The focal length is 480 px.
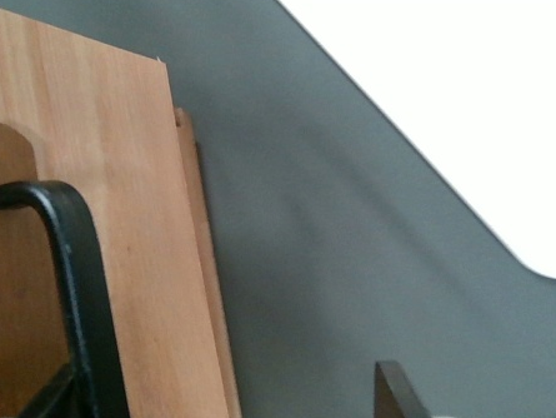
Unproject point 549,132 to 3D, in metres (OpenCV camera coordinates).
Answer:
(0.177, -0.050, 0.320)

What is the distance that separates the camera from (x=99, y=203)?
196 mm

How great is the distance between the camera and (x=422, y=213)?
0.359 m

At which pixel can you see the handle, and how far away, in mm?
[84,318], 123 mm

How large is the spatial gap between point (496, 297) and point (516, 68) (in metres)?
0.157

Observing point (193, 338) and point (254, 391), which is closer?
point (193, 338)

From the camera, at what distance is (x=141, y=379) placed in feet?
0.648

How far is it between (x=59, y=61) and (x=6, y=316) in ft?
0.340

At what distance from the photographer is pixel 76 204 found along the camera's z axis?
0.133 m

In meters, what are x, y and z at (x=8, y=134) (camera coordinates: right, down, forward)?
(-0.093, -0.026, 0.160)

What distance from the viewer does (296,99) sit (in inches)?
15.44

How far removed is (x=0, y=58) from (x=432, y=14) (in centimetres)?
28.5

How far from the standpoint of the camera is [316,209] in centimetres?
39.3

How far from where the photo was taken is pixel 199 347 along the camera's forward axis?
0.237 metres

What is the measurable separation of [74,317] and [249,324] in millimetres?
319

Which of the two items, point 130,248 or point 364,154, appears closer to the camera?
point 130,248

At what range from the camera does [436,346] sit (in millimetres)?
363

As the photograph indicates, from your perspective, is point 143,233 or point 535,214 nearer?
point 143,233
